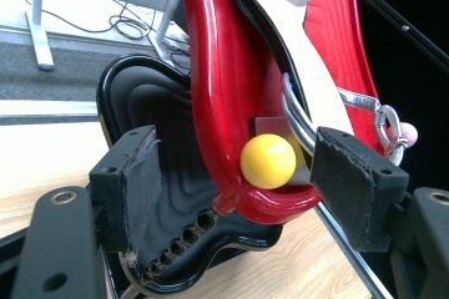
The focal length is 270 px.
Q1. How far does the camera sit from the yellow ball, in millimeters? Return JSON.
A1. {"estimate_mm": 146}

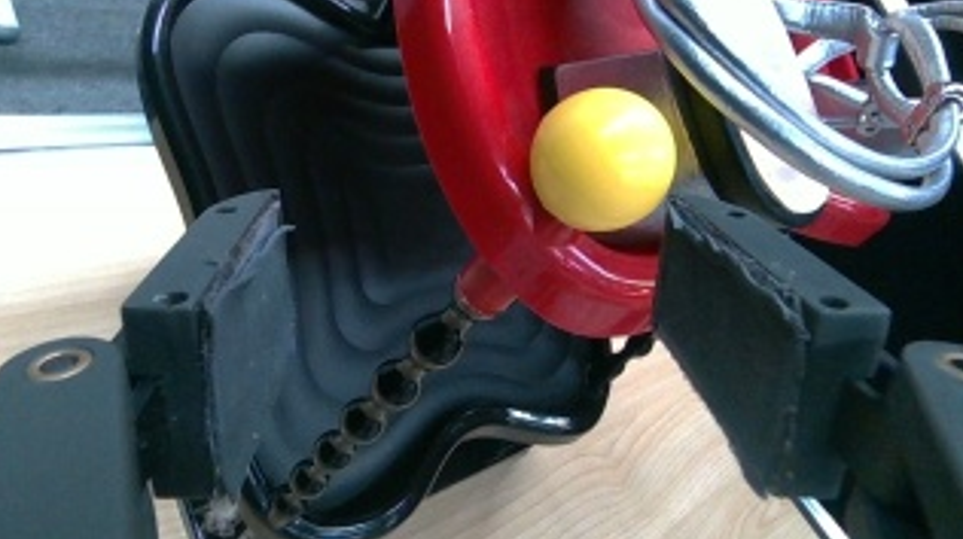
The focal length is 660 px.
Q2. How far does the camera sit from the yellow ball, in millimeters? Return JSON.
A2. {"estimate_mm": 138}

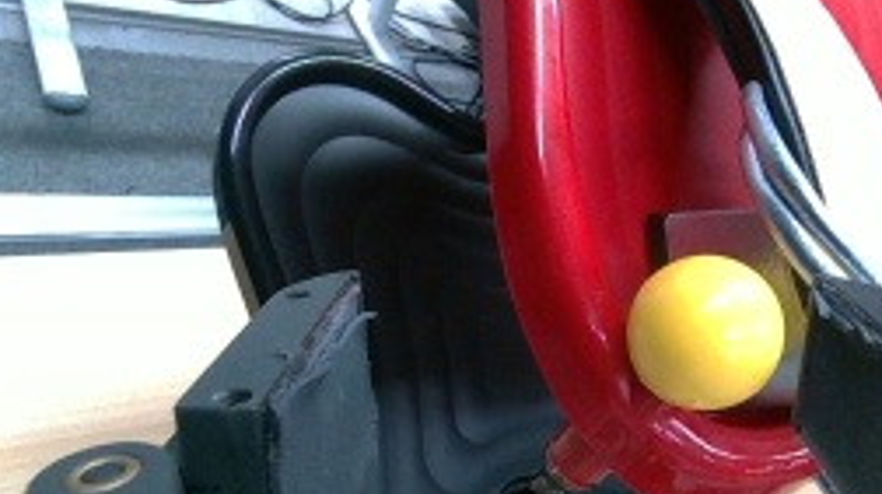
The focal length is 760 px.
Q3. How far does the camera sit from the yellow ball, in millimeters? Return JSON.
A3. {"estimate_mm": 146}

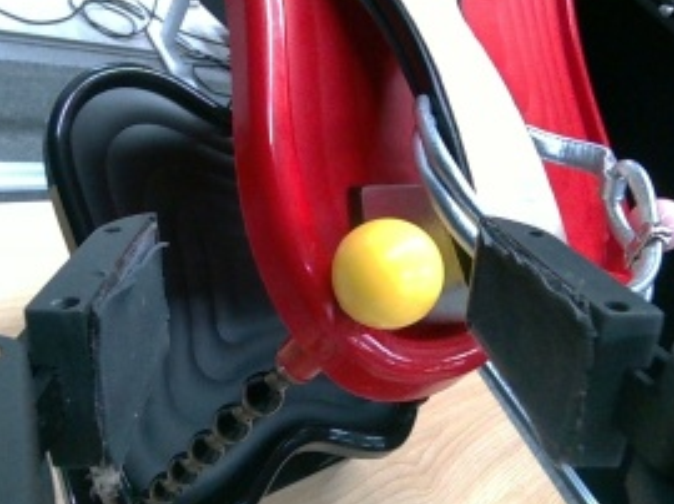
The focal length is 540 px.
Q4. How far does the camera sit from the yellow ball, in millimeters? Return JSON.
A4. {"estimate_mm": 146}

